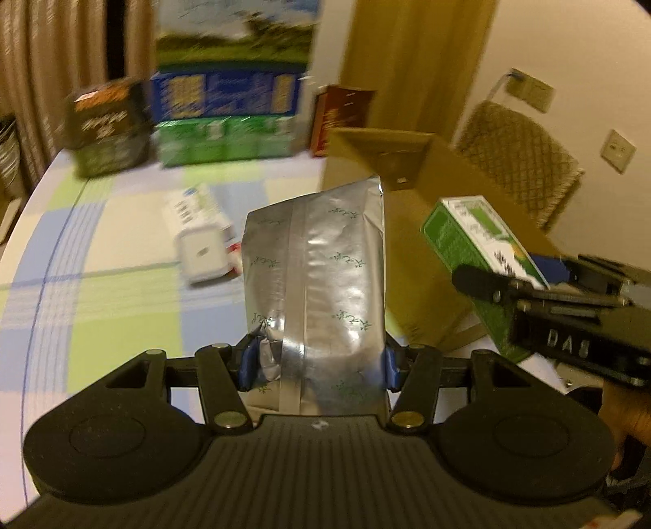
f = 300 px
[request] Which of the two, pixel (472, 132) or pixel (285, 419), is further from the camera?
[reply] pixel (472, 132)
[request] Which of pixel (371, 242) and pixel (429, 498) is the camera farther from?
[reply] pixel (371, 242)
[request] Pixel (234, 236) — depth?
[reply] around 42.5 cm
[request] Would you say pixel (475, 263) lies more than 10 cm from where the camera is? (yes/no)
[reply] yes
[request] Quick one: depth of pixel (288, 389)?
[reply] around 11.7 cm
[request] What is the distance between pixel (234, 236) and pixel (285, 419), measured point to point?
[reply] around 38.8 cm
